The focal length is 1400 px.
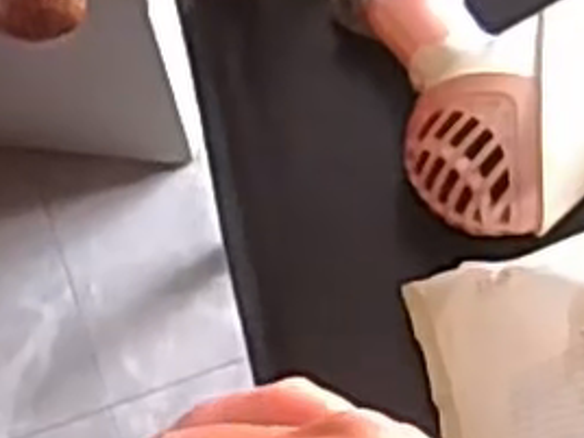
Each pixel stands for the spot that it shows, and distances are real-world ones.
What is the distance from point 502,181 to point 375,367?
0.110 metres

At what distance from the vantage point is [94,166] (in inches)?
47.51

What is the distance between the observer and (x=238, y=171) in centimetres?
68.7

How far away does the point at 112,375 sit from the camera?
110.3 cm

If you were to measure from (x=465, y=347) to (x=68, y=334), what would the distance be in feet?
1.926

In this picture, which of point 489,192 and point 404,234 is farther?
point 404,234

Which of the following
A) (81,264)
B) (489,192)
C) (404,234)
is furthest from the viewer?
(81,264)

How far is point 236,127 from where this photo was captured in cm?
69.9

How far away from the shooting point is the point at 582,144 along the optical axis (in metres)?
0.601

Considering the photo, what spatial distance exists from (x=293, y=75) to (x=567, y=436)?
24.5 cm

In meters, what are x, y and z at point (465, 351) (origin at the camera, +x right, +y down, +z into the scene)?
(0.073, 0.056, 0.589)

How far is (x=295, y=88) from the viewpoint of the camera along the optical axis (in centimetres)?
70.9

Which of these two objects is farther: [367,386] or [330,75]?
[330,75]

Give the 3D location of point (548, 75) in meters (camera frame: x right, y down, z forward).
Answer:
(0.109, -0.061, 0.591)

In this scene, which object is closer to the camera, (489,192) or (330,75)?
(489,192)

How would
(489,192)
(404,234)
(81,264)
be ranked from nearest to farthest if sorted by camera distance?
(489,192) → (404,234) → (81,264)

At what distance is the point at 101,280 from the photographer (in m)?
1.143

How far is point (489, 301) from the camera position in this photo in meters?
0.587

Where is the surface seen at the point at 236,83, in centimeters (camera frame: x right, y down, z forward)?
(-2.8, -6.8, 70.9)

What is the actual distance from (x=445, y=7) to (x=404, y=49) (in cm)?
2.9

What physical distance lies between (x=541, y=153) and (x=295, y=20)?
7.26 inches

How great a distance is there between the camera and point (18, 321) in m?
1.127

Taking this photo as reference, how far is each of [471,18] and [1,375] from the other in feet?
1.938
